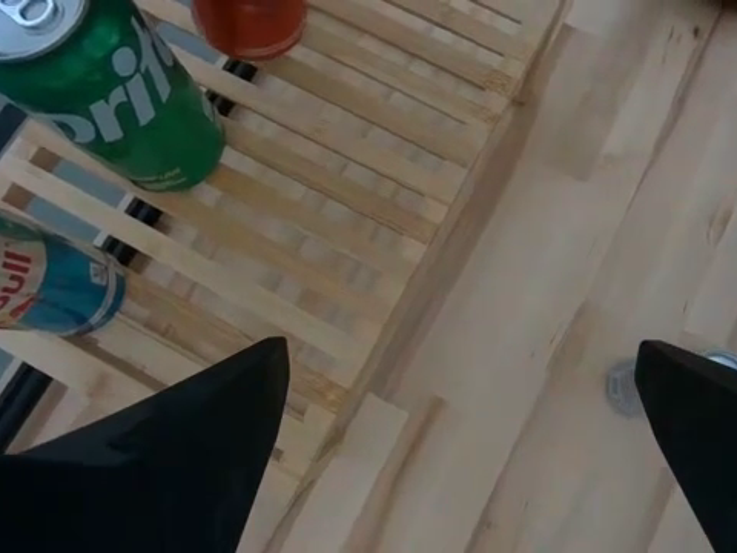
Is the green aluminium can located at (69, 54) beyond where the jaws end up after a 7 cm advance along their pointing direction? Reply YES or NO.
YES
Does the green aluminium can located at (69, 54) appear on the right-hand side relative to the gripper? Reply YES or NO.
NO
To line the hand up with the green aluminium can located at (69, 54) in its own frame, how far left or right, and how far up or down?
14.4 cm to the left, 7.2 cm up
